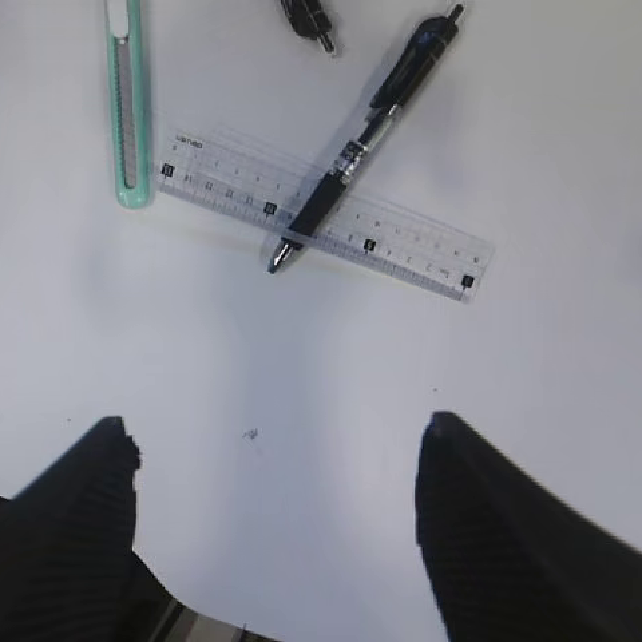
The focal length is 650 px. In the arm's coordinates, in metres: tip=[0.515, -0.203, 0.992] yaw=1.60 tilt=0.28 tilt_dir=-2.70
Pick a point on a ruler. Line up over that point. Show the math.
Ruler: pixel (225, 174)
Spot straight below the gripper: (309, 277)
Gap right in the picture ≈ -0.039 m
Gap up in the picture ≈ 0.049 m
Picture right, in the arm's axes = (cos(yaw), sin(yaw)) = (cos(1.60), sin(1.60)) = (-0.029, 1.000)
Picture up, in the arm's axes = (-sin(yaw), cos(yaw)) = (-1.000, -0.029)
Move = gap right × picture right + gap up × picture up = -0.039 × (-0.029, 1.000) + 0.049 × (-1.000, -0.029) = (-0.048, -0.040) m
Goal = tip + move = (0.515, -0.203) + (-0.048, -0.040) = (0.467, -0.243) m
Distance to move = √((-0.048)² + (-0.040)²) = 0.062 m
Lined up already (within 0.02 m)? 0.062 ≥ 0.02, so no
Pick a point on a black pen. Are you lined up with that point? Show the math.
Black pen: pixel (436, 32)
Spot straight below the gripper: (309, 277)
Gap right in the picture ≈ 0.055 m
Gap up in the picture ≈ 0.111 m
Picture right, in the arm's axes = (cos(yaw), sin(yaw)) = (cos(1.60), sin(1.60)) = (-0.029, 1.000)
Picture up, in the arm's axes = (-sin(yaw), cos(yaw)) = (-1.000, -0.029)
Move = gap right × picture right + gap up × picture up = 0.055 × (-0.029, 1.000) + 0.111 × (-1.000, -0.029) = (-0.113, 0.052) m
Goal = tip + move = (0.515, -0.203) + (-0.113, 0.052) = (0.402, -0.151) m
Distance to move = √((-0.113)² + 0.052²) = 0.124 m
Lined up (within 0.02 m)? 0.124 ≥ 0.02, so no
